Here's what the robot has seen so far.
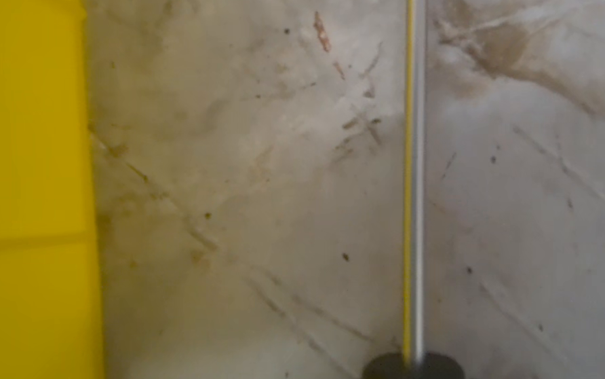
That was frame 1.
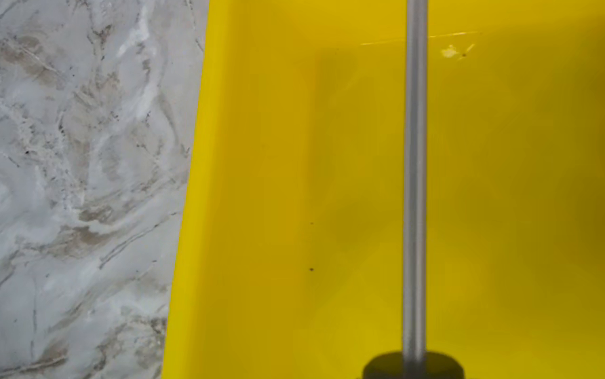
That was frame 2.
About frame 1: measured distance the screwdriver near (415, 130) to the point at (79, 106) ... 2.9 in
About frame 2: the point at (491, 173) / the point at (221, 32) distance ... 4.9 in
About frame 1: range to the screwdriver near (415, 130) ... 3.9 in
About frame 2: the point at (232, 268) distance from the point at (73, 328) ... 6.0 in
